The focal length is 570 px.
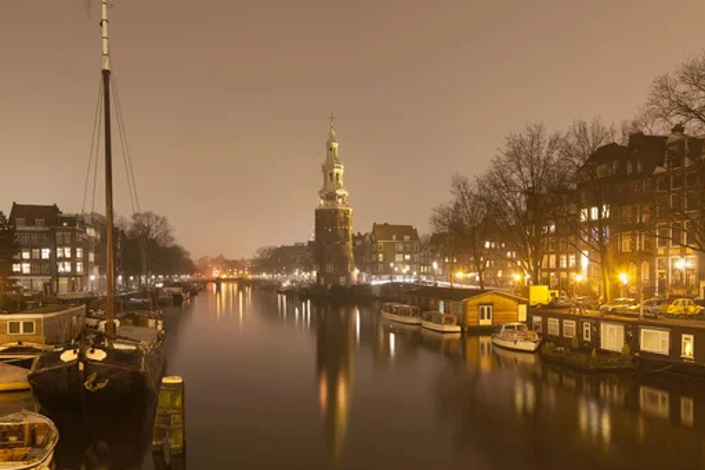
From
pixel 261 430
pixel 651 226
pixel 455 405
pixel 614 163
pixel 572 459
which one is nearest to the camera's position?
pixel 572 459

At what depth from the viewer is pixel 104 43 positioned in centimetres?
3167

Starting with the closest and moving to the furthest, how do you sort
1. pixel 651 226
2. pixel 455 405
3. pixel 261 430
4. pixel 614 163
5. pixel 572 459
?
1. pixel 572 459
2. pixel 261 430
3. pixel 455 405
4. pixel 651 226
5. pixel 614 163

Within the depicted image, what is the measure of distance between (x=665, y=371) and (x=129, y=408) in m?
30.1

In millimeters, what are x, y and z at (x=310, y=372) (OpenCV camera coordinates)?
(-2950, 9579, 39426)

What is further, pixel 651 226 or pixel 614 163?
pixel 614 163

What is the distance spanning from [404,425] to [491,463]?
233 inches

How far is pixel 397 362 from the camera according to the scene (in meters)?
42.9

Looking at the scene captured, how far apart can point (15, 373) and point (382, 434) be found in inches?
809

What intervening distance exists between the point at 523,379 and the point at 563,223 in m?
31.4

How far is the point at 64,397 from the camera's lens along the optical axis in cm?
2440

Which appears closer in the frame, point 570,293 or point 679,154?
point 679,154

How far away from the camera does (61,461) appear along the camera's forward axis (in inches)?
821

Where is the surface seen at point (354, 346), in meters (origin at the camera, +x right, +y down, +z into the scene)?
(0.17, 10.18, 51.90)

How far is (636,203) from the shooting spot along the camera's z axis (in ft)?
180

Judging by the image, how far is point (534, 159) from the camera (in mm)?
58768

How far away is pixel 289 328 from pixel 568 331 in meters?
34.0

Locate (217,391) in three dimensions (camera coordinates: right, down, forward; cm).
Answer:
(-789, 918, 3292)

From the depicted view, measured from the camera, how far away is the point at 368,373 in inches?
1530

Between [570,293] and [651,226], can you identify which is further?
[570,293]

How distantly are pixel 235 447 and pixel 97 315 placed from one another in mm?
39677

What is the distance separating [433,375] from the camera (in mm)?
37948

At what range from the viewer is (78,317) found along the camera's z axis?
149ft
